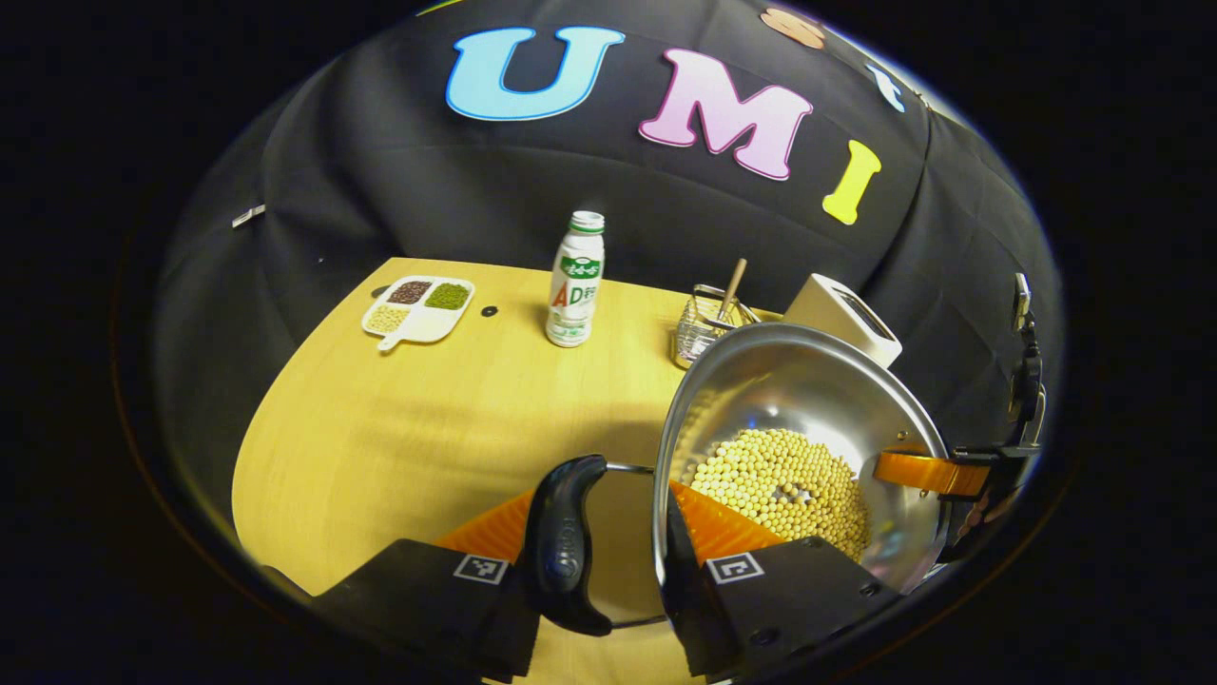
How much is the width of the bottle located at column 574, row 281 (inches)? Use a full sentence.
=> The bottle located at column 574, row 281 has a width of 2.3 inches.
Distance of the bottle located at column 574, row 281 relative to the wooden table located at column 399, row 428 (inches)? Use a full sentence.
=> The wooden table located at column 399, row 428 and the bottle located at column 574, row 281 are 11.2 inches apart.
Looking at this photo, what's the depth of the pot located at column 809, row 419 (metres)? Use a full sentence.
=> The depth of the pot located at column 809, row 419 is 0.224 metres.
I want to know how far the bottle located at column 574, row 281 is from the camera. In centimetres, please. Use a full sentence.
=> From where the picture was taken, the bottle located at column 574, row 281 is about 35.4 centimetres away.
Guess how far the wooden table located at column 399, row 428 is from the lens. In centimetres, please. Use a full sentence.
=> The distance from the camera to the wooden table located at column 399, row 428 is 27.1 centimetres.
